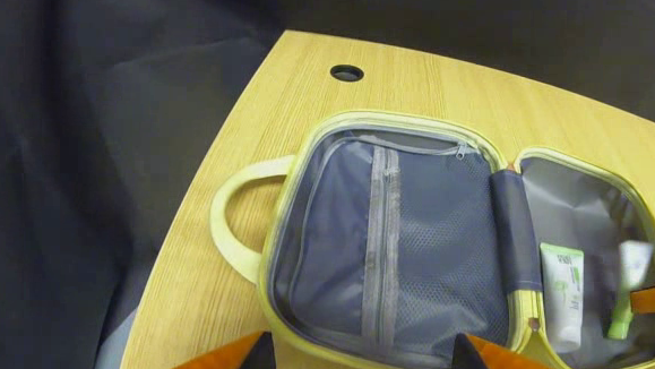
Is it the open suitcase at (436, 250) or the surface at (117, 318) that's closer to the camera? the open suitcase at (436, 250)
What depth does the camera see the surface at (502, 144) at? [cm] 52.5 centimeters
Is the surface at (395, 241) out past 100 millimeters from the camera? yes
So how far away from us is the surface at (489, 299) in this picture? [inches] 11.0 inches
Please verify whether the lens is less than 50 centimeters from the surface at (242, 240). yes
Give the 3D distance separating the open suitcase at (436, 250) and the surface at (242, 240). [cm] 19.0 centimeters
